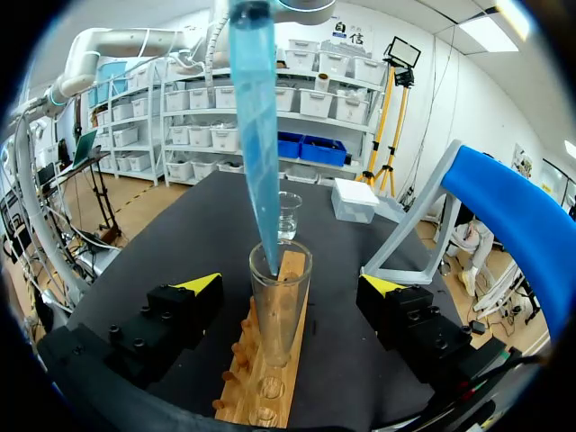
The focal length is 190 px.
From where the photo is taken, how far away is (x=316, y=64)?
1.42m

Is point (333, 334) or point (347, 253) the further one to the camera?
point (347, 253)

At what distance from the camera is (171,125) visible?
2062mm

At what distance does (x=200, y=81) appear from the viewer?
1817 millimetres

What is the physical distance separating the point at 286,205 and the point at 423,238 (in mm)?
2153

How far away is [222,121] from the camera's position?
1894 mm

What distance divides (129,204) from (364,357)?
2.51m

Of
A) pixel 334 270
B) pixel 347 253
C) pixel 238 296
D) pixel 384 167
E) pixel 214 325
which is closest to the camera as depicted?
pixel 214 325

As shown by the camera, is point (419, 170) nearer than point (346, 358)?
No

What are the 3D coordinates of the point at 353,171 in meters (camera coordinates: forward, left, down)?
(1.762, -0.600, -0.379)

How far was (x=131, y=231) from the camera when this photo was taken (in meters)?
1.30

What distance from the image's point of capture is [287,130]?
213.8 centimetres

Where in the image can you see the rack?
(245, 382)

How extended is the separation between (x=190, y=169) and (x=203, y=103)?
0.81 m

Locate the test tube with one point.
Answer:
[277,307]

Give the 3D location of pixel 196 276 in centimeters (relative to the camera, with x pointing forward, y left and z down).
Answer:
(27.3, 15.7, 11.0)

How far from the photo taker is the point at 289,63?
4.500ft

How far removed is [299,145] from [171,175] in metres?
1.63

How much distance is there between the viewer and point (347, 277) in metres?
0.31
